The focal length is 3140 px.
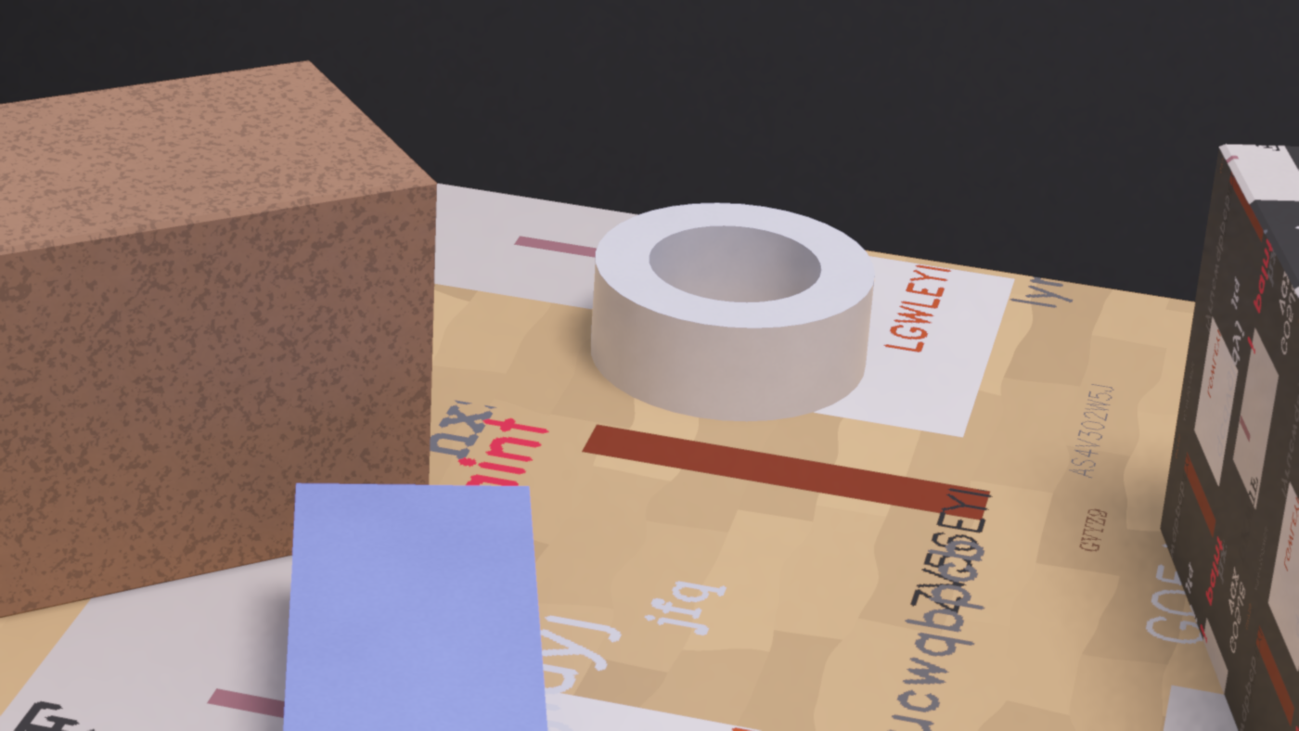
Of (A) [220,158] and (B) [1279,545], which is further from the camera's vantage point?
(A) [220,158]

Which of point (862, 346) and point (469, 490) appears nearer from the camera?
point (469, 490)

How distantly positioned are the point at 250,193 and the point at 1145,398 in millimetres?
184

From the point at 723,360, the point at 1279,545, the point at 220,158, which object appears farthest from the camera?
the point at 723,360

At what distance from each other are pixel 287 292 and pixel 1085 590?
0.463 ft

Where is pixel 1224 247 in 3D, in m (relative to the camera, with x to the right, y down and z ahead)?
(0.092, -0.019, 0.501)

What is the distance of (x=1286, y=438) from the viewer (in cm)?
46.3

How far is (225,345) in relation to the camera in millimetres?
492

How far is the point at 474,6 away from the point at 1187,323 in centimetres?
31.1

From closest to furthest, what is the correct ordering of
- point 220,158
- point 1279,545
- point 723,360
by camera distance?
1. point 1279,545
2. point 220,158
3. point 723,360

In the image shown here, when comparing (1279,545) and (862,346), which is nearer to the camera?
(1279,545)

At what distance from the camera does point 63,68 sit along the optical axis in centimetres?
90.6

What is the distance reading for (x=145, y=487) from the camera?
1.629 feet

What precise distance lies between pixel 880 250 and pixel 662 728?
0.404 meters

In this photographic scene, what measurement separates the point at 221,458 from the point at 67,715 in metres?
0.051

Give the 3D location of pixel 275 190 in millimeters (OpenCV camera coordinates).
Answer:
(-58, -27, 489)

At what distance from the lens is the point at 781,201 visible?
2.853 ft

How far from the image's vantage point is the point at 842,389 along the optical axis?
0.574 meters

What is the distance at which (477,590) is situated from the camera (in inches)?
18.39

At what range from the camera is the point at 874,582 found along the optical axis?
52.0cm

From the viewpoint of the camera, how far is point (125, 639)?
19.39 inches

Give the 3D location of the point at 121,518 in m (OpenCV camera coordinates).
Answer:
(-0.084, 0.024, 0.497)

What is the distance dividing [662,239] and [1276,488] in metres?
0.156
